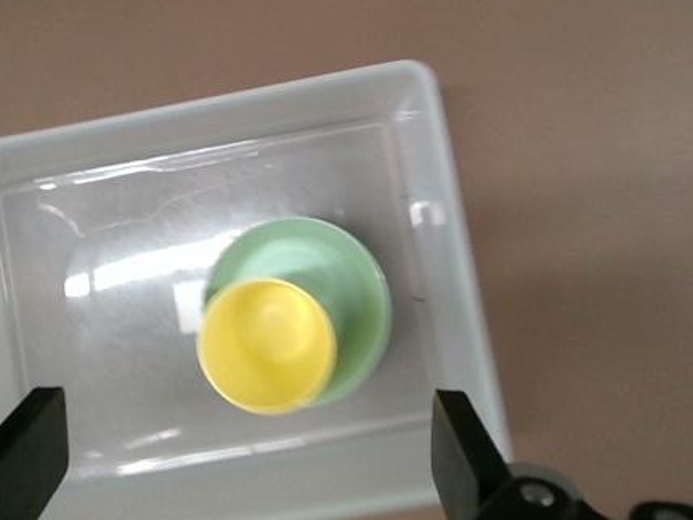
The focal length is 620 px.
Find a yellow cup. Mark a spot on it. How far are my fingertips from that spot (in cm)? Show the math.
Where the fingertips would meet: at (250, 428), depth ≈ 16.4 cm
Yellow cup: at (268, 345), depth ≈ 36.9 cm
Forward = object depth - fingertip depth = 36.9 - 16.4 = 20.5 cm
Right of the fingertips ≈ -0.2 cm
Down from the fingertips ≈ 2.8 cm
Total distance = sqrt(forward^2 + right^2 + down^2) = sqrt(20.5^2 + (-0.2)^2 + 2.8^2) = 20.7 cm
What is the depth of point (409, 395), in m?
0.435
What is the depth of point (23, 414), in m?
0.134
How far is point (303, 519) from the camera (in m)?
0.336
